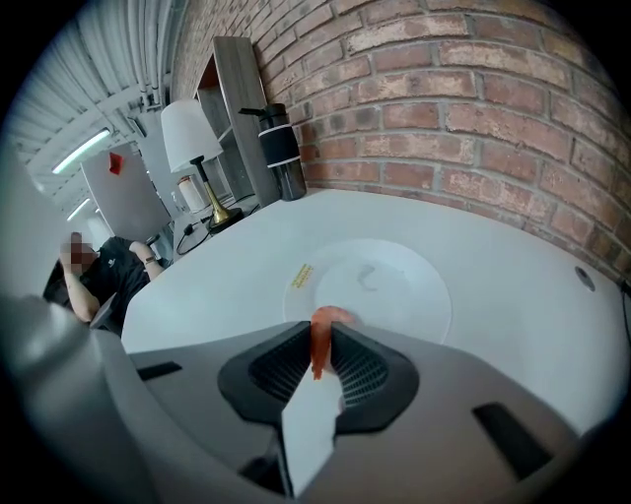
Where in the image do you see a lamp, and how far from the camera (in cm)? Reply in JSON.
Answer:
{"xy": [193, 148], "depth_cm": 25.5}

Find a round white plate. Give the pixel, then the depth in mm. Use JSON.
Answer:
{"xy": [400, 290], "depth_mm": 127}

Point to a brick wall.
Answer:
(472, 108)

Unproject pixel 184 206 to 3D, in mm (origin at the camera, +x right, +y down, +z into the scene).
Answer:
(-914, -292, 791)

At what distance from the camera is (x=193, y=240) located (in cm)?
40.0

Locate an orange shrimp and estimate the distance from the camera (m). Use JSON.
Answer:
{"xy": [321, 340], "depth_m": 0.105}

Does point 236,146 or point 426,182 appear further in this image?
point 236,146

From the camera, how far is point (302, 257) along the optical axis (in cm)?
20.0

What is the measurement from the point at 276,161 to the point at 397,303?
379 millimetres

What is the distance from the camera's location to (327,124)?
0.998 ft

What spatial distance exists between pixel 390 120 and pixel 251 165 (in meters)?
0.391

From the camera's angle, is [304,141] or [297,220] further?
[304,141]

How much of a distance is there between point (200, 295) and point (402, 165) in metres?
0.421

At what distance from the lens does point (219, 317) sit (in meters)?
0.143

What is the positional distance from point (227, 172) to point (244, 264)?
56.4 cm

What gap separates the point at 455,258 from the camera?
145 millimetres

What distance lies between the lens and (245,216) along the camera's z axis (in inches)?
17.43

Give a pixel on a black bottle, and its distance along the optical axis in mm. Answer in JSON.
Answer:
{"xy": [282, 148], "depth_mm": 310}

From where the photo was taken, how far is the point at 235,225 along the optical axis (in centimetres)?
34.4

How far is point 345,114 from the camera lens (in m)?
0.264

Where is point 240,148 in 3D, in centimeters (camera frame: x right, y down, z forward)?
(-23.4, -29.9, 36.1)

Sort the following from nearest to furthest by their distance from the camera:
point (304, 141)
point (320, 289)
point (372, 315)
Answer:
1. point (372, 315)
2. point (320, 289)
3. point (304, 141)
